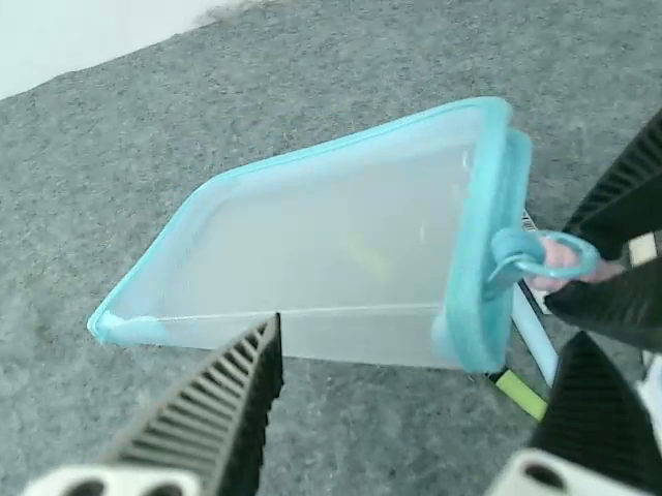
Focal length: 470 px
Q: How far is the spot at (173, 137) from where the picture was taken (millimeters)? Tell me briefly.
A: The spot at (173, 137) lies at roughly 350 mm from the camera.
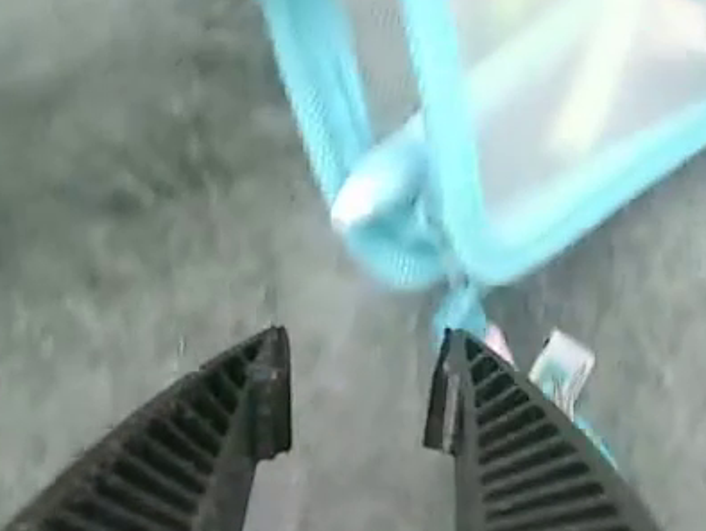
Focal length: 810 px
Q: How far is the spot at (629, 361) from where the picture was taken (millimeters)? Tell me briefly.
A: The spot at (629, 361) lies at roughly 271 mm from the camera.
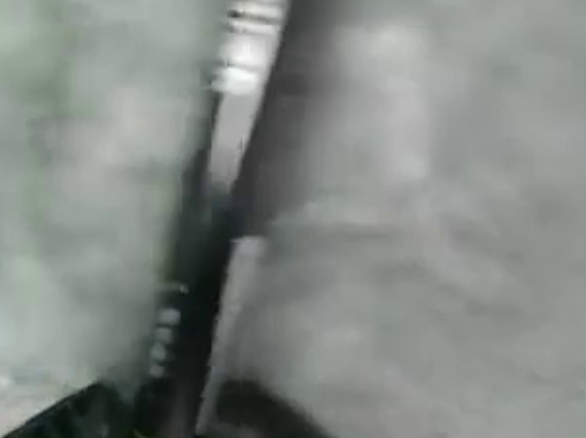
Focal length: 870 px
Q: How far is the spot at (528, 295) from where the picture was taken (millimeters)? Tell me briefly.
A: The spot at (528, 295) lies at roughly 112 mm from the camera.
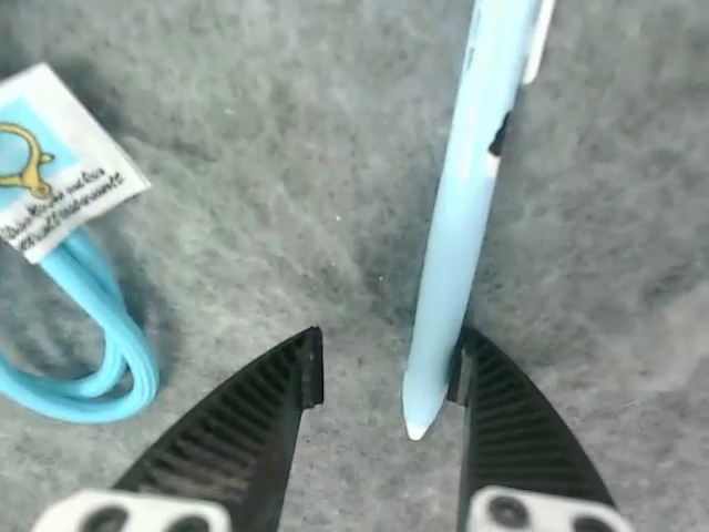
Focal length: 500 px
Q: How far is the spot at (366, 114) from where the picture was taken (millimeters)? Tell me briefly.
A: The spot at (366, 114) lies at roughly 103 mm from the camera.
